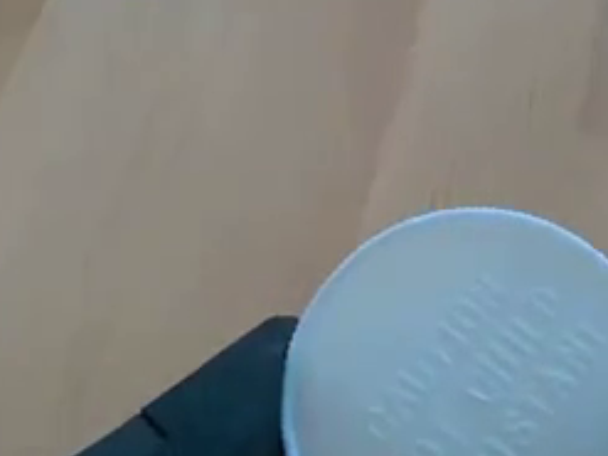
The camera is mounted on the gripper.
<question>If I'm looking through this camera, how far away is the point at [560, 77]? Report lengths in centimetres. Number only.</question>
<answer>20.3</answer>
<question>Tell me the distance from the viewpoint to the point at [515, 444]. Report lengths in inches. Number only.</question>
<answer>3.5</answer>
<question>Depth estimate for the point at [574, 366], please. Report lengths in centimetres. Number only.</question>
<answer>9.0</answer>
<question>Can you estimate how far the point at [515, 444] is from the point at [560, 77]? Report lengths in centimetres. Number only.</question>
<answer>13.8</answer>
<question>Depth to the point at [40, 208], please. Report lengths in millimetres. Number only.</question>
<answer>193</answer>
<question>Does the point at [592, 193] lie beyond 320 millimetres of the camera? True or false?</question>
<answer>false</answer>
